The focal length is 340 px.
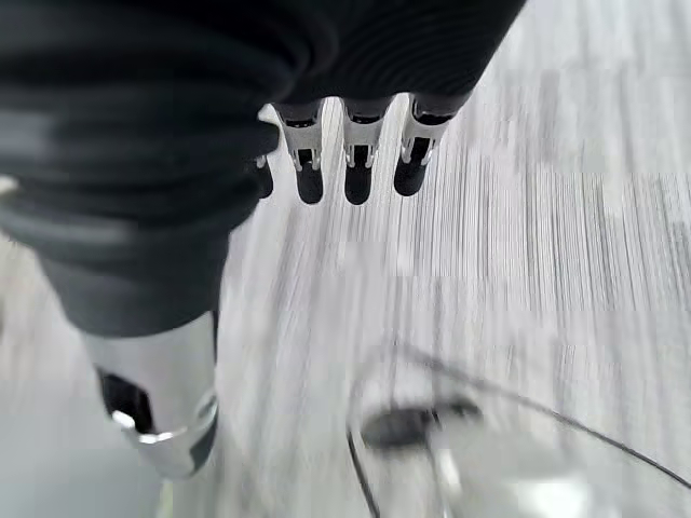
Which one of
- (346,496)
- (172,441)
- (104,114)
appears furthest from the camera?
(346,496)

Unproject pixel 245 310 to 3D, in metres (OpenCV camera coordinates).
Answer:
(-0.146, 0.062, 0.599)

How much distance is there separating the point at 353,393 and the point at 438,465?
0.16m

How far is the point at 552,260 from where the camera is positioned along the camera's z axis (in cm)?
57.2

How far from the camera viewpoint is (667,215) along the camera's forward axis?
1.842 ft

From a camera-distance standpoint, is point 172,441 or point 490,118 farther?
point 490,118

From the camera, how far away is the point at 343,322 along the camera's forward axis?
1.892ft

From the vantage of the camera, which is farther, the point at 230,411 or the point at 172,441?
the point at 230,411

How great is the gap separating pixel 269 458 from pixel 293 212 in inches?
16.45

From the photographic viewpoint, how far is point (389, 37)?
6.7cm

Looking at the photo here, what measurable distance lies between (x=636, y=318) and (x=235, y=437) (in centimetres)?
65.6

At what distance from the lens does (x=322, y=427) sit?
1.759ft

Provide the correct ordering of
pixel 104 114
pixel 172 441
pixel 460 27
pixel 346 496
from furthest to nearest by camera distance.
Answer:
pixel 346 496
pixel 172 441
pixel 460 27
pixel 104 114

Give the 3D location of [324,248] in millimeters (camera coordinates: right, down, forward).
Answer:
(-7, -48, 614)

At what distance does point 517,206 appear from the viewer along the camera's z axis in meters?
0.60

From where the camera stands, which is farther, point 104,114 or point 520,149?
point 520,149

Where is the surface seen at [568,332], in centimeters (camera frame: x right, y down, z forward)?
(37.7, 9.1, 53.7)

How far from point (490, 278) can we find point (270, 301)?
1.242 ft

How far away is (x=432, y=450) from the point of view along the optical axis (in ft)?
1.67

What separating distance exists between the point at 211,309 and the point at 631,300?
68.2 centimetres

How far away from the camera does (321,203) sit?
0.64m

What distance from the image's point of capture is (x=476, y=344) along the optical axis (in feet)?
1.80

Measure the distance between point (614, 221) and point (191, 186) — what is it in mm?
725
